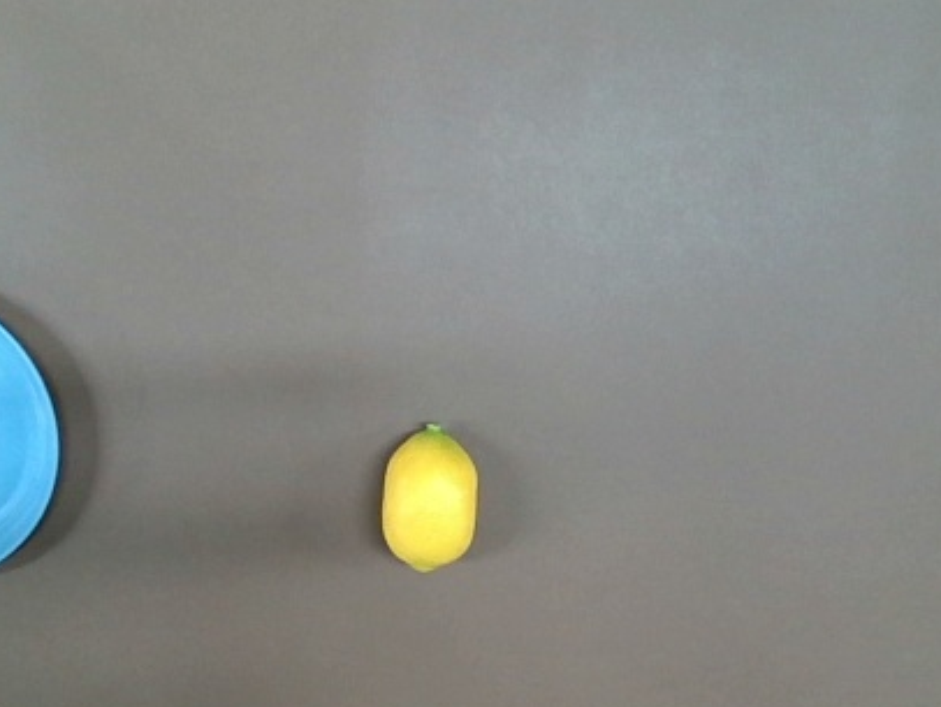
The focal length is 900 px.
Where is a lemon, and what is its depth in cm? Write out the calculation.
Position in the image: (429, 513)
Opposite edges: (429, 425), (429, 569)
Span in the image = 569 − 425 = 144 px
Actual span ≈ 9.1 cm
Distance from the camera = focal length × actual span ÷ span in the image = 900 × 9.1 ÷ 144 = 56.9 cm
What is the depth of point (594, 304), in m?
0.584
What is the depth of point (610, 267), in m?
0.579
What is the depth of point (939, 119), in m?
0.560
